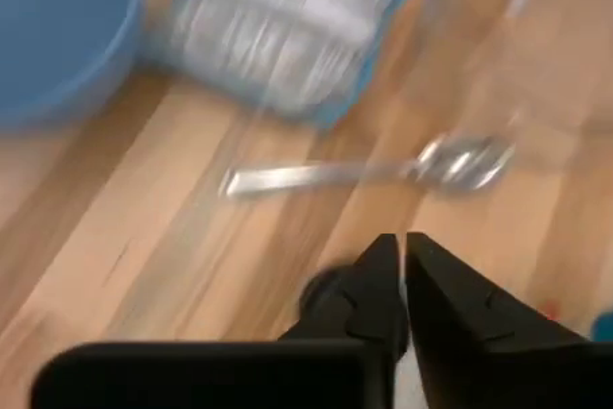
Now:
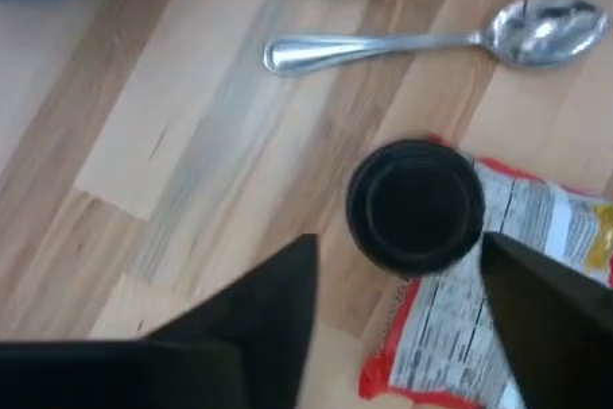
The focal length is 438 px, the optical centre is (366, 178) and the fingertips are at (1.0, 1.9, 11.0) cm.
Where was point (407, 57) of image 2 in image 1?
[350, 184]
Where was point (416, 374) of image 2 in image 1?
out of view
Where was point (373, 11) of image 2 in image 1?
[319, 147]
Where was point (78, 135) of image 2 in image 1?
[35, 258]
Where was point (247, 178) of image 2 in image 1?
[201, 295]
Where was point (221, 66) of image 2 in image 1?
[182, 193]
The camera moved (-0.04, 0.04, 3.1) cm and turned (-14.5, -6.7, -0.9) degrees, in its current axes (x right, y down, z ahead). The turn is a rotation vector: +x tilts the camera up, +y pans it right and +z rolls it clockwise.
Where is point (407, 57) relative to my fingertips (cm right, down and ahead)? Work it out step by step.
Match in image 1: (350, 184)
Lens distortion: small
Corrected for the turn = (350, 184) rotated by (14.5, 6.7, 0.9) degrees = (403, 71)
Parallax in y = 71 − 57 = 14 px
Pixels from centre = 71 − 178 = -107 px
Depth = (focal length × move down − pixels from centre × move ahead) ÷ parallax = (438 × 0.04 − (-107) × 3.1) ÷ 14 = (17.52 − (-331.7)) ÷ 14 = 349.22 ÷ 14 = 24.9 cm
Right of the camera = (x − centre x) × depth ÷ focal length = (407 − 366) × 24.9 ÷ 438 = 2.3 cm
Down from the camera = (y − centre y) × depth ÷ focal length = (57 − 178) × 24.9 ÷ 438 = -6.9 cm
From the fingertips = (right, down, depth) − fingertips = (2.3, -6.9, 24.9) − (1.0, 1.9, 11.0) = (1.3, -8.8, 13.9) cm
Between the fingers? no
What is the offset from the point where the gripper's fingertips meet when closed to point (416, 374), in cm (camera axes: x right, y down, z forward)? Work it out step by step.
Match in image 1: out of view, so can't triangulate
Depth ≈ 22.3 cm
Right of the camera = (x − centre x) × depth ÷ focal length = (416 − 366) × 22.3 ÷ 438 = 2.5 cm
Down from the camera = (y − centre y) × depth ÷ focal length = (374 − 178) × 22.3 ÷ 438 = 10.0 cm
From the fingertips = (right, down, depth) − fingertips = (2.5, 10.0, 22.3) − (1.0, 1.9, 11.0) = (1.5, 8.1, 11.3) cm
Between the fingers? no
